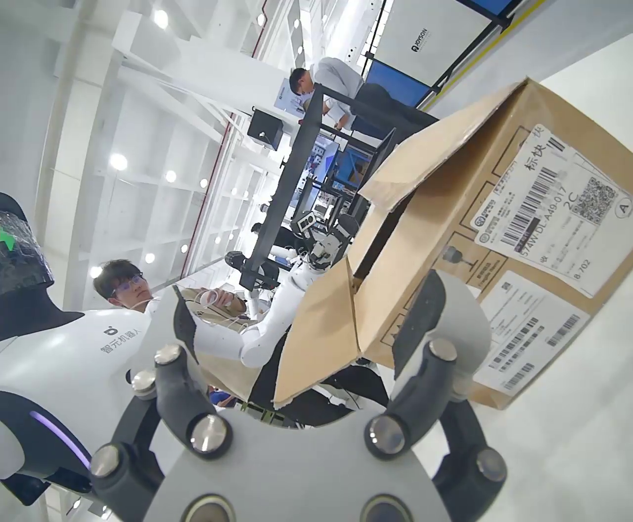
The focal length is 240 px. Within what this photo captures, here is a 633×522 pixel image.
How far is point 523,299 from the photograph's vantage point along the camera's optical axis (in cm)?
18.2

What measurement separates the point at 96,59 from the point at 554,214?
483.4cm

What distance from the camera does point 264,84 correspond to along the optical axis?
328.7 centimetres

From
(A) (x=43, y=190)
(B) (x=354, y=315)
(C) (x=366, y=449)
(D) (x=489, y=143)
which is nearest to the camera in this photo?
(C) (x=366, y=449)

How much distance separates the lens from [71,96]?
9.697ft

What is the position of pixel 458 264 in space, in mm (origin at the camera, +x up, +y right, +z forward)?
(-2, 115, 179)

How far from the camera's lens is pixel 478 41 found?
2.058m

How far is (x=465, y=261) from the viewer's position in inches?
7.01

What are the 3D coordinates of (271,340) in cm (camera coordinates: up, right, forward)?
(-24.5, -11.3, 74.2)

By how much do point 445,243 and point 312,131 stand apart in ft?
3.493

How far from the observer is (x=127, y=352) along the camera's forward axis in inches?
15.46

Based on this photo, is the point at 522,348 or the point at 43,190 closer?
the point at 522,348

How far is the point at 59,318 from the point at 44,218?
4.575 meters

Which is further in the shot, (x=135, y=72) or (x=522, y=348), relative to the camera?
(x=135, y=72)

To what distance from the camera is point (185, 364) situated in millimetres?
75

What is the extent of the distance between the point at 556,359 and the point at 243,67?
4.324 metres

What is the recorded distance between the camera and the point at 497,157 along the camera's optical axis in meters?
0.154

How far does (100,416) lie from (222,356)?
39.5cm

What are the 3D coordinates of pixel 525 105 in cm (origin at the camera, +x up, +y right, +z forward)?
(10.3, 14.2, 14.0)

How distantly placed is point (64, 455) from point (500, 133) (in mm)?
587

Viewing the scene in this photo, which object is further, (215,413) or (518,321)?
(518,321)

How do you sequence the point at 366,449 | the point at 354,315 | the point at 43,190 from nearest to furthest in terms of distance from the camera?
the point at 366,449
the point at 354,315
the point at 43,190

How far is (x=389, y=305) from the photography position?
0.208 metres
